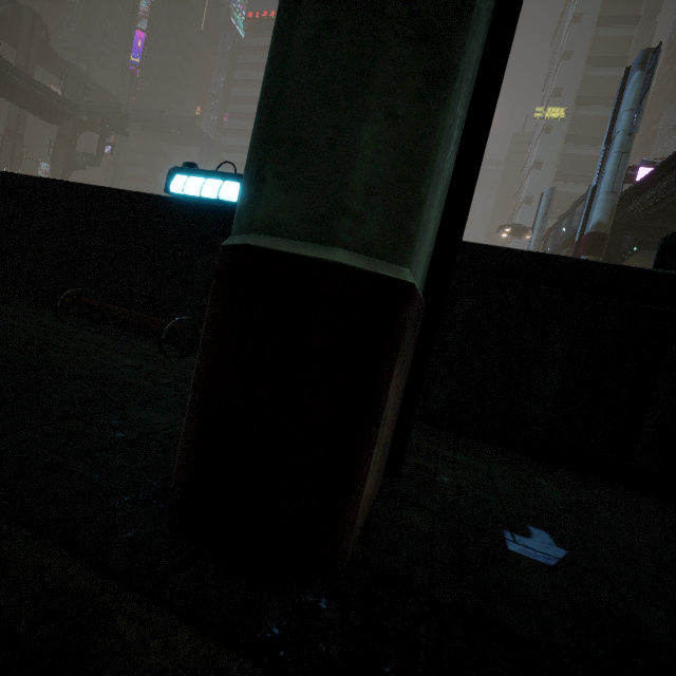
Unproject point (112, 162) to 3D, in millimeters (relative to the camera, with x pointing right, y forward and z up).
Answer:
(-42450, 63625, 33105)

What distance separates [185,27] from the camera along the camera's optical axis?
229ft

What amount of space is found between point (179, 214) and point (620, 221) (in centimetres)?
1909

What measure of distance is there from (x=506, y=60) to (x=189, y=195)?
4.06 metres

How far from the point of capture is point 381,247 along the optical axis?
1.16 meters

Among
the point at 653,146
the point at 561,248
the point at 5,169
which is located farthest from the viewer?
the point at 653,146

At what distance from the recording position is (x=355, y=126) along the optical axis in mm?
1100

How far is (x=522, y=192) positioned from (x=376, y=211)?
75.5m

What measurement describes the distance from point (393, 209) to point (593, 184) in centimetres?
2117

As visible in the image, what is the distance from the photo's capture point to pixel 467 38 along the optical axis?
1171 mm

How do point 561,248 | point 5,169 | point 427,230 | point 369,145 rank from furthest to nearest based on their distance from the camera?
point 5,169 → point 561,248 → point 427,230 → point 369,145

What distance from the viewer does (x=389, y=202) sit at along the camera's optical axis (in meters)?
1.14

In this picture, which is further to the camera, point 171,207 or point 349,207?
point 171,207

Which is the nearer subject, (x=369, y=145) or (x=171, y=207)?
(x=369, y=145)

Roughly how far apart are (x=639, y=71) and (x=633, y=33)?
59.5 metres

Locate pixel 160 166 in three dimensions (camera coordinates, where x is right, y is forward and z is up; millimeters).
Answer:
(-38373, 72875, 37007)

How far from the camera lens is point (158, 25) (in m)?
68.2

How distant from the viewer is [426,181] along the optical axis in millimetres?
1171

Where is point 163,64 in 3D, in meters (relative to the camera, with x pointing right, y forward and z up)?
(-37.50, 72.50, 58.57)

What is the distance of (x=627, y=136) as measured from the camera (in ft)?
48.6

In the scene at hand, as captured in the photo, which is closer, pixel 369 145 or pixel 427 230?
pixel 369 145

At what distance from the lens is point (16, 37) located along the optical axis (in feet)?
161

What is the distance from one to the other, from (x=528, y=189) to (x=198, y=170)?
67.5 meters
